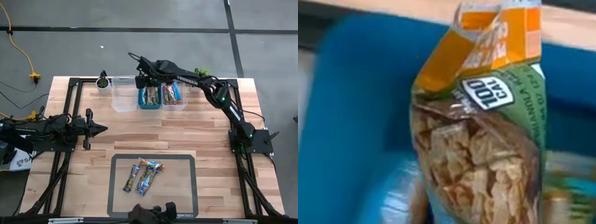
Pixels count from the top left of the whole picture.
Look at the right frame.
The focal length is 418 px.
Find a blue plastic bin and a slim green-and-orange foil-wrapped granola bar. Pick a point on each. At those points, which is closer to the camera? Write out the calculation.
Blue plastic bin: pixel (333, 179), depth ≈ 16.8 cm
Slim green-and-orange foil-wrapped granola bar: pixel (481, 166), depth ≈ 7.6 cm
Depths: 7.6 < 16.8
Closer: slim green-and-orange foil-wrapped granola bar
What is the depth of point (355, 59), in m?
0.159
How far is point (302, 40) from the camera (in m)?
0.198
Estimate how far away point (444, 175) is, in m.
0.078
